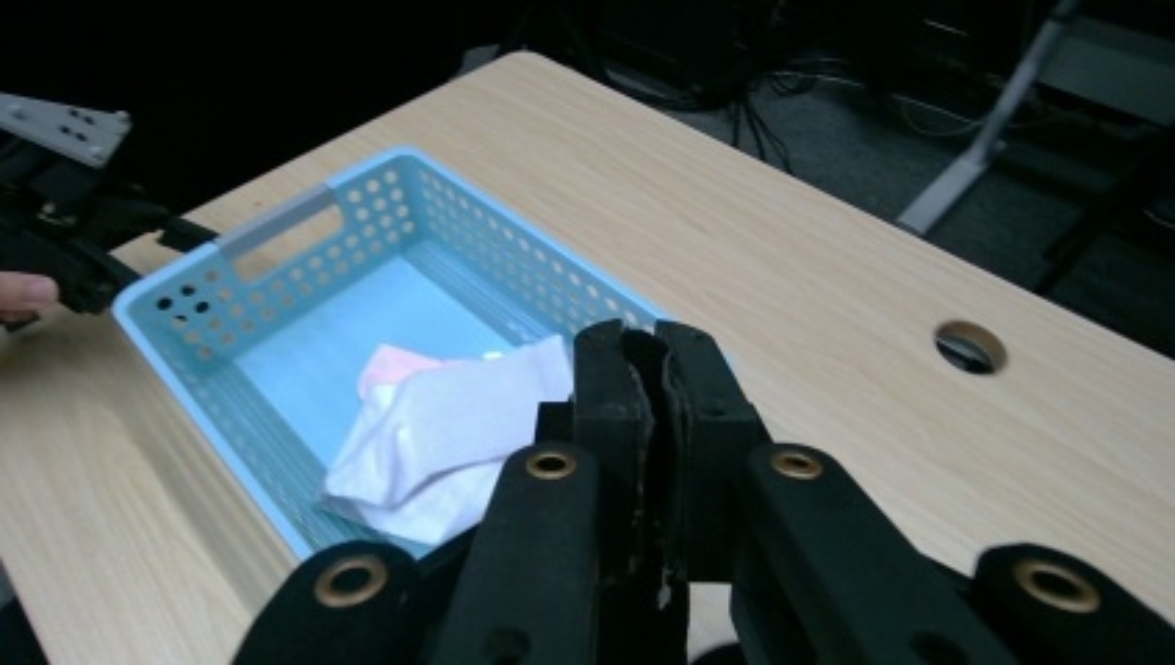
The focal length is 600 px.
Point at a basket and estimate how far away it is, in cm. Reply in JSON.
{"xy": [433, 278], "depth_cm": 46.0}
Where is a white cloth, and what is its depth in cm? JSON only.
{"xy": [442, 425], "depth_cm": 35.4}
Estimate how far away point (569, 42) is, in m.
1.536
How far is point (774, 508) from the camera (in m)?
0.064
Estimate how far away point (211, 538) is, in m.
0.339
